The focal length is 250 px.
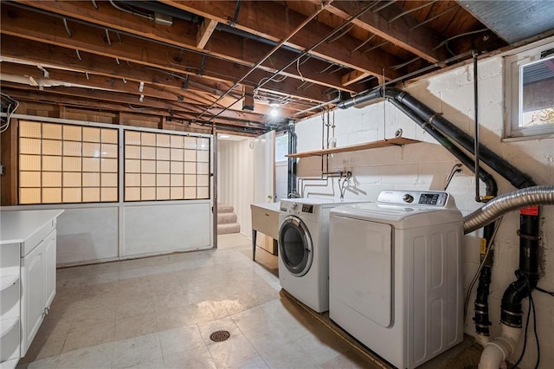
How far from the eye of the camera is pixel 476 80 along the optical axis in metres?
1.95

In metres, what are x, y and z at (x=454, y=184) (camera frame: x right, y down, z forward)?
(1.51, 0.00, 2.13)

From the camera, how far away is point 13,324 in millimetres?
1486

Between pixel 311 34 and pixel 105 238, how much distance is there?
12.9ft

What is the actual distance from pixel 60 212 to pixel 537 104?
4.01m

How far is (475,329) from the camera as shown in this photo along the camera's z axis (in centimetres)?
194

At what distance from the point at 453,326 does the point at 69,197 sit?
15.4ft

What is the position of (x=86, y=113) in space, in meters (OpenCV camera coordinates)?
(-2.86, -1.07, 3.78)

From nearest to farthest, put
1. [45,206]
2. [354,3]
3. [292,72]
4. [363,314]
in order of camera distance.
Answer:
[354,3] < [363,314] < [292,72] < [45,206]

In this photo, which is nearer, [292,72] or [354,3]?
[354,3]

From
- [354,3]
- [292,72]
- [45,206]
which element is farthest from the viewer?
[45,206]

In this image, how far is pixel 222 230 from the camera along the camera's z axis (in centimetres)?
573

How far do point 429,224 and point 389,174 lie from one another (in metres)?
1.09

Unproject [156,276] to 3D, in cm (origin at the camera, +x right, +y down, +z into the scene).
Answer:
(-157, 120, 327)

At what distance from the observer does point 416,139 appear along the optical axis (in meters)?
2.40

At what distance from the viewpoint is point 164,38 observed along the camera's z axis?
1.83 metres

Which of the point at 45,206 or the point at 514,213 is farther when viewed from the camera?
the point at 45,206

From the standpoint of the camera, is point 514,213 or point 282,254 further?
point 282,254

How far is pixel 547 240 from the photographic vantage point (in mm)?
1679

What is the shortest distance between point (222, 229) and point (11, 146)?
3.66 metres

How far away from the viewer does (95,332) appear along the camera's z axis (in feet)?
6.85

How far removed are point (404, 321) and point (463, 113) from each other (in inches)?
67.4

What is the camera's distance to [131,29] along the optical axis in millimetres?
1718
